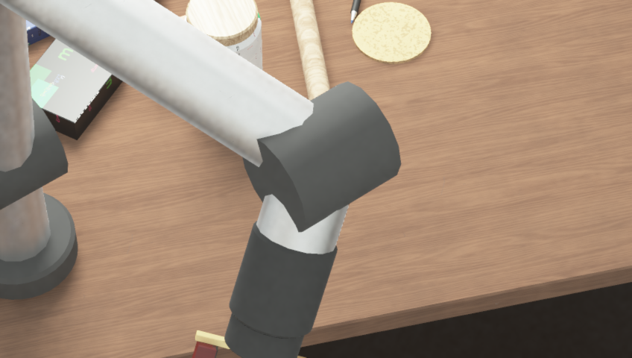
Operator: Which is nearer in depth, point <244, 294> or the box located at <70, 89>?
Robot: Point <244, 294>
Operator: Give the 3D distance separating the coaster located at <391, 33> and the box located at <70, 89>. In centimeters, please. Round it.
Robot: Around 36 cm
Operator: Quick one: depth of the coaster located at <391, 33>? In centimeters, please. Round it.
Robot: Around 203 cm
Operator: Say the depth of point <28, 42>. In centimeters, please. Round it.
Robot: Around 202 cm
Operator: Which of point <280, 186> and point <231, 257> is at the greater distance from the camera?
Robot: Point <231, 257>
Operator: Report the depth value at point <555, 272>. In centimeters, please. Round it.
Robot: Around 185 cm
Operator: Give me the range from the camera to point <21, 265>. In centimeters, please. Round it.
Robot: Around 181 cm
